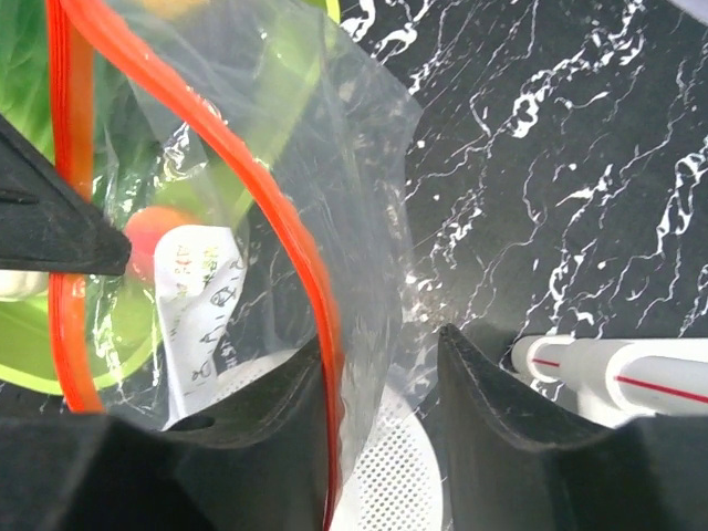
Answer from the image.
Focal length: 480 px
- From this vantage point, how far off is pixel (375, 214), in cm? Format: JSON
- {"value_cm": 40.2}
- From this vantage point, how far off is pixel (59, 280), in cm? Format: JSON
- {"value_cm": 17.9}
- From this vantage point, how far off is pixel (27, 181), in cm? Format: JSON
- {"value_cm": 16.6}
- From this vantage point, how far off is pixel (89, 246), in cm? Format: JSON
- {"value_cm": 17.8}
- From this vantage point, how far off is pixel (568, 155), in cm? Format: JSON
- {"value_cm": 41.2}
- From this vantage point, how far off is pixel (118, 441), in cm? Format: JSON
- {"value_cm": 3.8}
